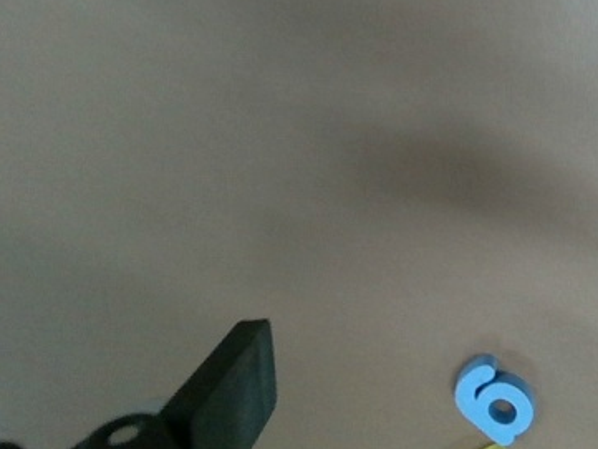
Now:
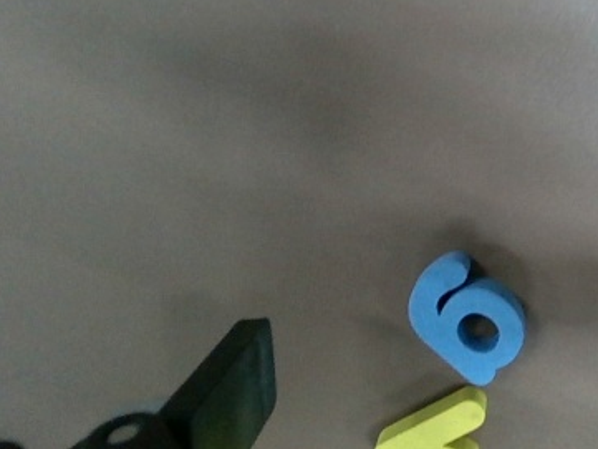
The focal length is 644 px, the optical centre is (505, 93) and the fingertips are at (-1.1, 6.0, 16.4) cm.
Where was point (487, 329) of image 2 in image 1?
[508, 409]
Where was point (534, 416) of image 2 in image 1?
out of view
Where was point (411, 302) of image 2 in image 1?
[456, 391]
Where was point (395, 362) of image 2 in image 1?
[445, 427]
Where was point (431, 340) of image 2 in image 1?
[470, 415]
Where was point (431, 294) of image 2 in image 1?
[470, 386]
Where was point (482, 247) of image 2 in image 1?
[505, 352]
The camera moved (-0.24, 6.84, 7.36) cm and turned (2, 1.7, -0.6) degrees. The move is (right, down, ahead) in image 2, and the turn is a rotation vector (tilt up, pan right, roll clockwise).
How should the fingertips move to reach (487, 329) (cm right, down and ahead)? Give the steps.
Same point in image 1: (508, 409)
Lens distortion: small
With the camera's turn undone = (508, 409) rotated by (-2, -1.7, 0.6) degrees = (485, 437)
Shift in y = 437 − 329 = 108 px
Pixels from centre = 437 − 93 = 344 px
Depth = (focal length × move down − pixels from centre × move ahead) ÷ shift = (644 × 6.84 − 344 × 7.36) ÷ 108 = (4404.96 − 2531.84) ÷ 108 = 1873.12 ÷ 108 = 17.3 cm
Right of the camera = (x − centre x) × depth ÷ focal length = (487 − 505) × 17.3 ÷ 644 = -0.5 cm
Down from the camera = (y − centre y) × depth ÷ focal length = (329 − 93) × 17.3 ÷ 644 = 6.3 cm
From the fingertips = (right, down, depth) − fingertips = (-0.5, 6.3, 17.3) − (-1.1, 6.0, 16.4) = (0.6, 0.3, 0.9) cm
Between the fingers? maybe
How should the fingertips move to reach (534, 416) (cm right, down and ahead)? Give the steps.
Same point in image 1: out of view, so can't triangulate
Depth by eye ≈ 17.7 cm
Right of the camera = (x − centre x) × depth ÷ focal length = (534 − 505) × 17.7 ÷ 644 = 0.8 cm
Down from the camera = (y − centre y) × depth ÷ focal length = (416 − 93) × 17.7 ÷ 644 = 8.9 cm
From the fingertips = (right, down, depth) − fingertips = (0.8, 8.9, 17.7) − (-1.1, 6.0, 16.4) = (1.9, 2.9, 1.3) cm
Between the fingers? no
